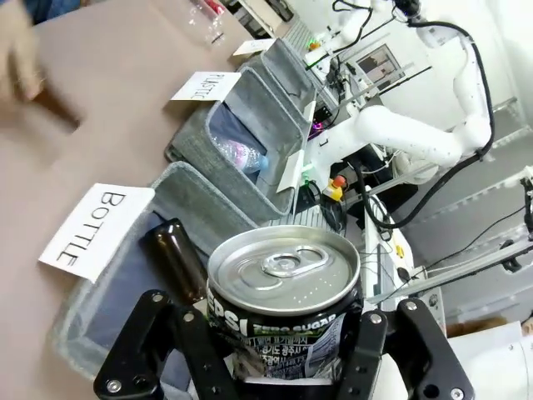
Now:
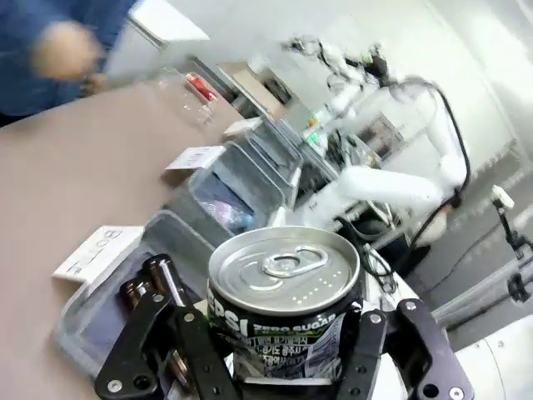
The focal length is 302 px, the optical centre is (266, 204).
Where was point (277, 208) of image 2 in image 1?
[296, 151]
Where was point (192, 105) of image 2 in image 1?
[198, 20]
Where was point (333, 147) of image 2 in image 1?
[333, 73]
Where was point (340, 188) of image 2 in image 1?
[355, 129]
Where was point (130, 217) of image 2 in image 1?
[129, 166]
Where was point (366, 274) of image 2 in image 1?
[367, 217]
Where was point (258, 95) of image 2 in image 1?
[260, 10]
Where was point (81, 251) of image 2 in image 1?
[72, 225]
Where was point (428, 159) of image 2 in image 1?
[426, 99]
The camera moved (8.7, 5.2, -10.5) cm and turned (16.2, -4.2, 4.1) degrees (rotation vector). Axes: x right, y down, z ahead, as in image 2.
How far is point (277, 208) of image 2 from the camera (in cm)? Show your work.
Same point in image 1: (296, 151)
Lens distortion: small
Without the rotation = (296, 151) rotated by (-16.2, 4.2, -4.1) degrees = (317, 234)
Disparity in x = 317 − 277 = 40 px
Pixels from centre = 317 − 266 = 51 px
Depth = (focal length × move right − pixels from centre × move ahead) ÷ disparity = (302 × 8.7 − 51 × (-10.5)) ÷ 40 = (2627.4 − (-535.5)) ÷ 40 = 3162.9 ÷ 40 = 79.1 cm
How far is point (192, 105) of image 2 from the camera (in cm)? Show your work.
Same point in image 1: (198, 20)
Lens distortion: too large to triangulate
Estimated depth ≈ 96.1 cm
